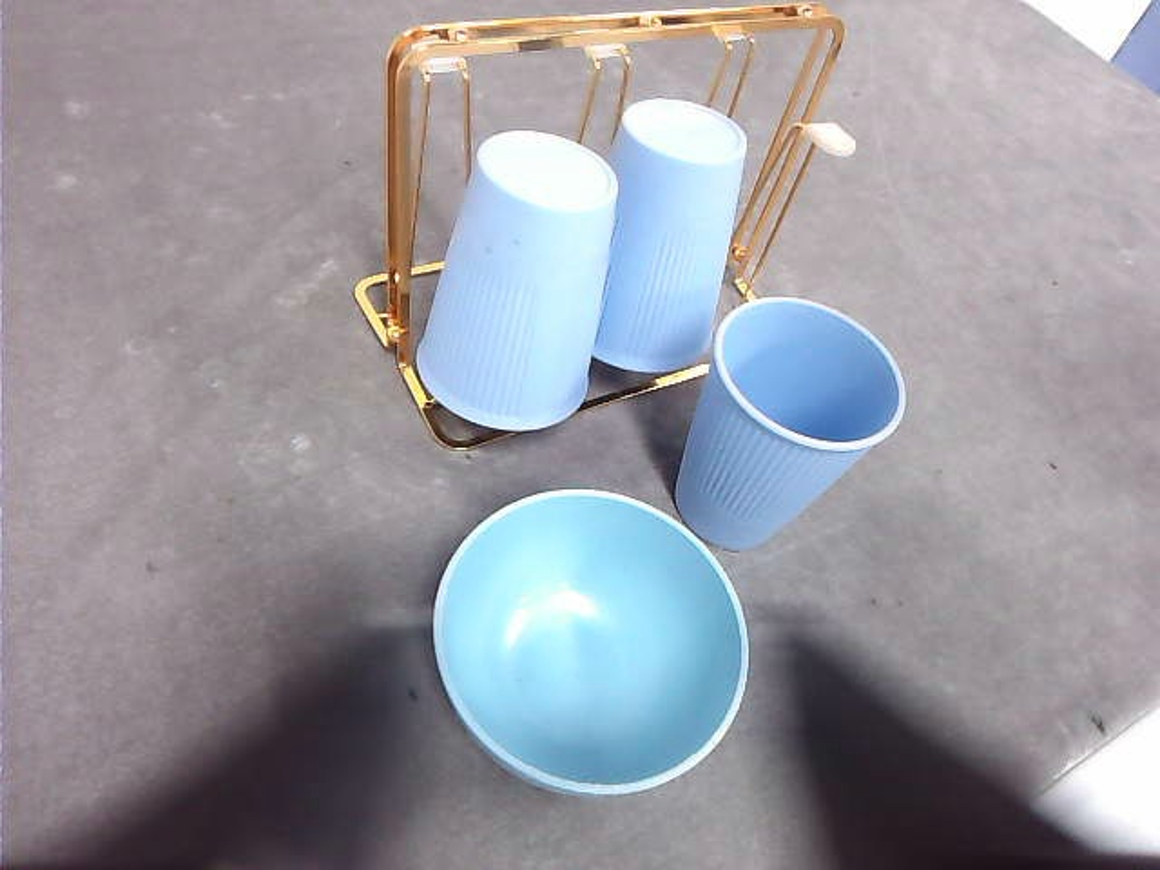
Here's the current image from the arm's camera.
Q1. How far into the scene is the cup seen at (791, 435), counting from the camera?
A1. 32.2 cm

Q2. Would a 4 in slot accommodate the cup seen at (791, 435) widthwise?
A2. Yep

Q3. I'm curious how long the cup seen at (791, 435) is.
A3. 11.9 cm

